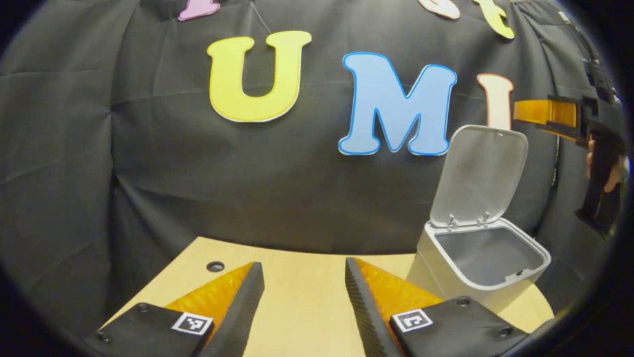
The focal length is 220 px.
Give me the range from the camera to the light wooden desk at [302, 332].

373 mm

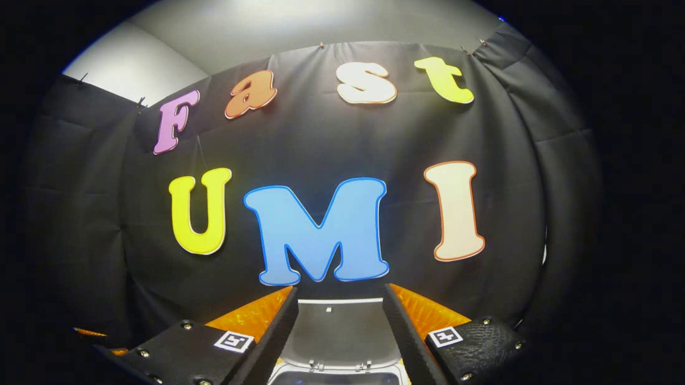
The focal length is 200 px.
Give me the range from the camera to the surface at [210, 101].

569 mm

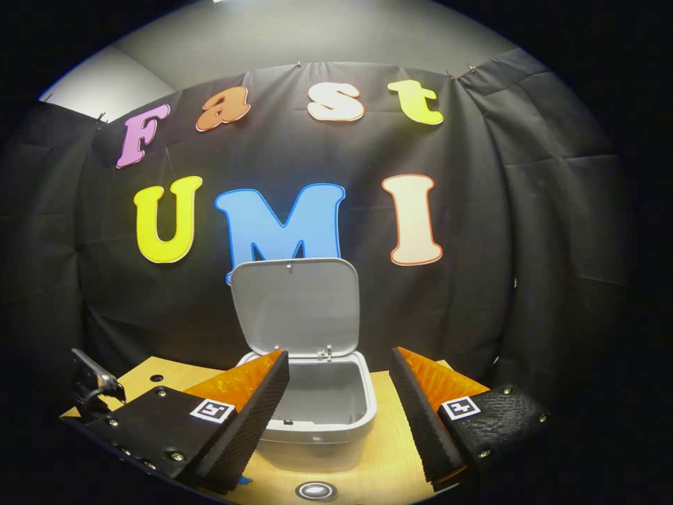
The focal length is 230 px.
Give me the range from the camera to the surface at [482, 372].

658 mm

